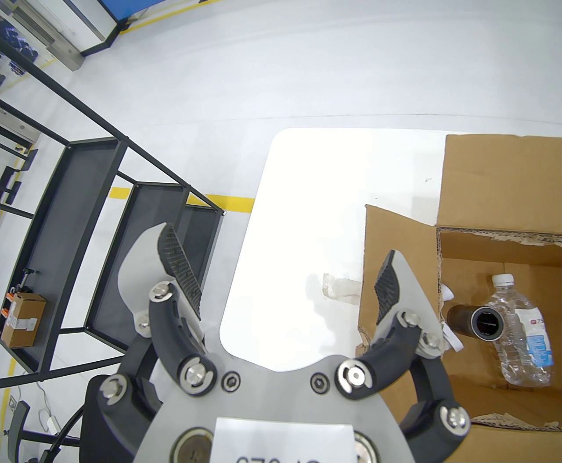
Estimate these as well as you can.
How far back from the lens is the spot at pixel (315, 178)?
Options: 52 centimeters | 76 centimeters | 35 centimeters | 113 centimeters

52 centimeters

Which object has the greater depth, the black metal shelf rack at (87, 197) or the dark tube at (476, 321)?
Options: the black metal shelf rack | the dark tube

the black metal shelf rack

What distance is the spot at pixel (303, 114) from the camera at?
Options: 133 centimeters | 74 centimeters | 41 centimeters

133 centimeters

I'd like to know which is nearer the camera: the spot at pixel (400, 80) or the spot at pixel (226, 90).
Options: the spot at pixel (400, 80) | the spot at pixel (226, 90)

the spot at pixel (400, 80)

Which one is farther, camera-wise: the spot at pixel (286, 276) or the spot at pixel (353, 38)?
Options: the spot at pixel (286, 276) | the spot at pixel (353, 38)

the spot at pixel (353, 38)

